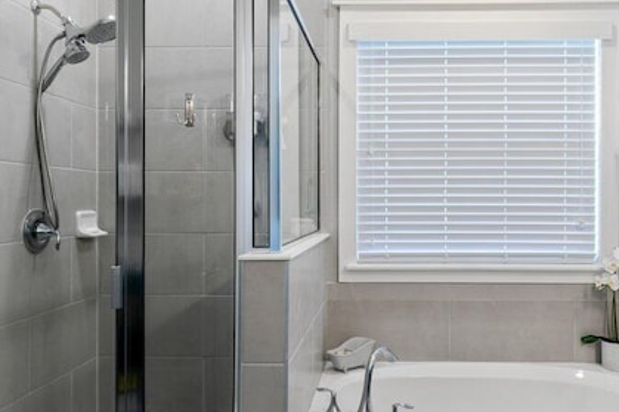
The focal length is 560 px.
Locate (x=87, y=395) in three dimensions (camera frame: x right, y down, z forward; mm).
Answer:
(-626, 540, 1665)

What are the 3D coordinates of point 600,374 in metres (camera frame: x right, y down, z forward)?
(1.22, 0.71, 2.23)

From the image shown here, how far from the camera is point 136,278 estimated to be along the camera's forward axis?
5.42 ft

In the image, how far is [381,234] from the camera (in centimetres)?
254

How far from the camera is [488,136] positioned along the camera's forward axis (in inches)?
96.7

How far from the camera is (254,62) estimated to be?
1656 millimetres

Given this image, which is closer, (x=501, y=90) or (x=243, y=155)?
(x=243, y=155)

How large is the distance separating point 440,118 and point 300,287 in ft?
3.70

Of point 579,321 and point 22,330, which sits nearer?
point 22,330

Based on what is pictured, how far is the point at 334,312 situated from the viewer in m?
2.57

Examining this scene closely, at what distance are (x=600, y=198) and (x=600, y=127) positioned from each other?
32 cm

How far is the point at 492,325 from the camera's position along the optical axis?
246 centimetres

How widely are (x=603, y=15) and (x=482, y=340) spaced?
1566mm

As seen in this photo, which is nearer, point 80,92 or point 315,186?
point 80,92

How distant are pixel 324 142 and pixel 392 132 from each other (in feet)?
1.03

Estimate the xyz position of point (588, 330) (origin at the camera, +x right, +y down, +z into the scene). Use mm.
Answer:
(1264, 563, 2402)

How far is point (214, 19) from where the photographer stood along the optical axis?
5.38ft

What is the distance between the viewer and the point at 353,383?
2282 mm

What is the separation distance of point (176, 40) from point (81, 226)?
597 millimetres

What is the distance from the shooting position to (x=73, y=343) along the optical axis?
1.67 meters

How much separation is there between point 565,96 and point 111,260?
6.52 feet
